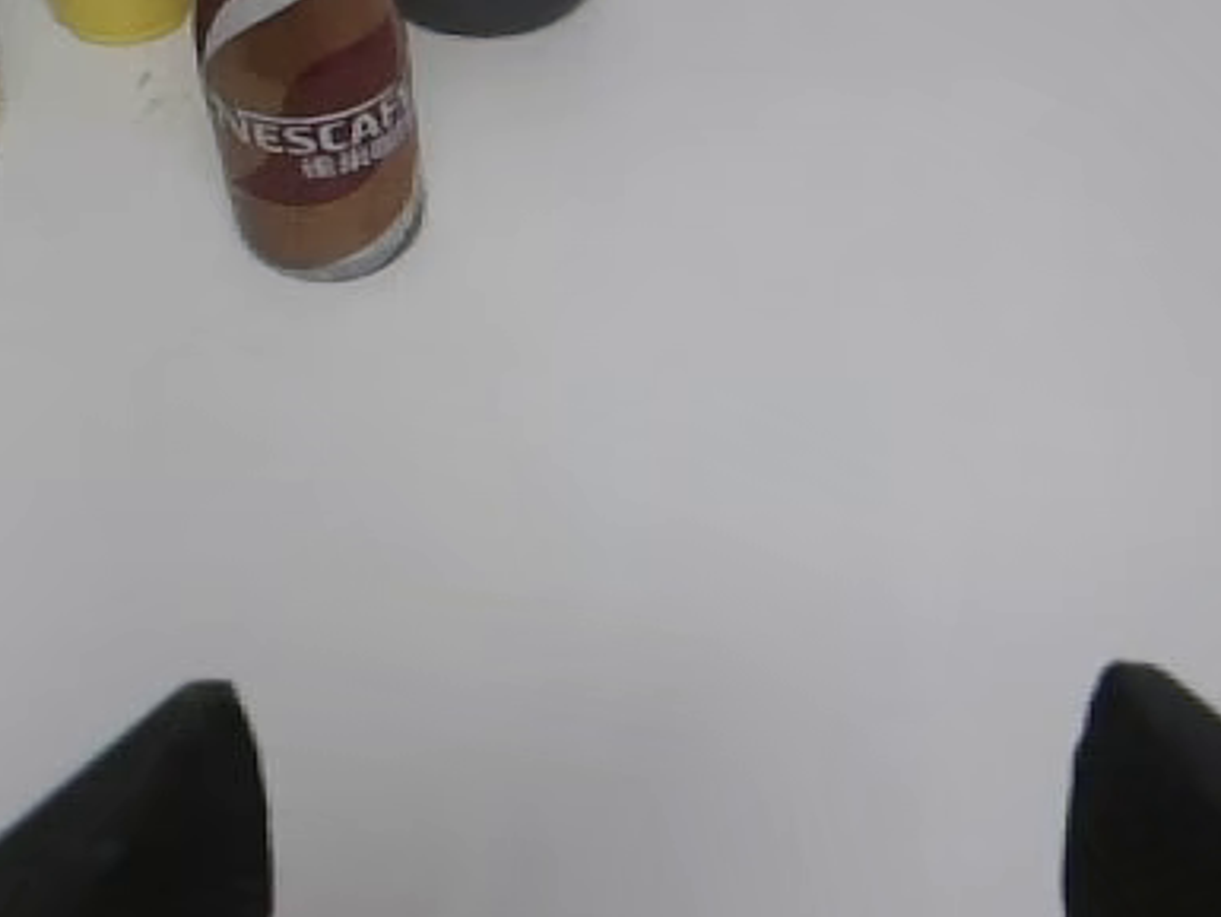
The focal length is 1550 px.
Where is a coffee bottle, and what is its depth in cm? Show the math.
Position in the image: (296, 23)
Opposite edges: (199, 32), (394, 8)
Size in the image = √((394 - 199)² + (32 - 8)²) = 196 px
Physical size ≈ 4.9 cm
Depth = focal length · physical size / size in the image = 1550 · 4.9 / 196 = 38.8 cm
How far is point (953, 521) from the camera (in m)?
0.418
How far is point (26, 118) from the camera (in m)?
0.493
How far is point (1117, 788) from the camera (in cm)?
11.0
